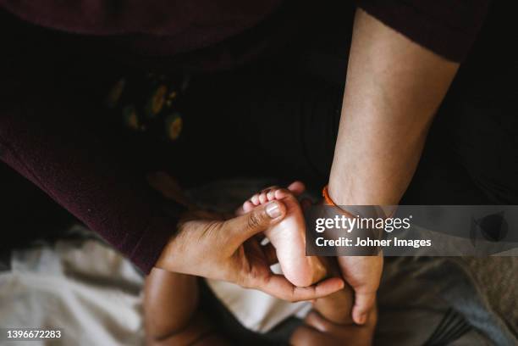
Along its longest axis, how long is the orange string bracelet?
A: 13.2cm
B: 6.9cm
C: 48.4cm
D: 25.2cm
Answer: B: 6.9cm
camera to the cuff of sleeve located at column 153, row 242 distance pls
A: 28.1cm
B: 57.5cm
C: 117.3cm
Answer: B: 57.5cm
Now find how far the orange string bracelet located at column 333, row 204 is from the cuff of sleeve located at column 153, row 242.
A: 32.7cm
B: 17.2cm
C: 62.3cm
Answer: B: 17.2cm
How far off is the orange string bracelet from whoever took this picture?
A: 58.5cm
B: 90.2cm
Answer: A: 58.5cm
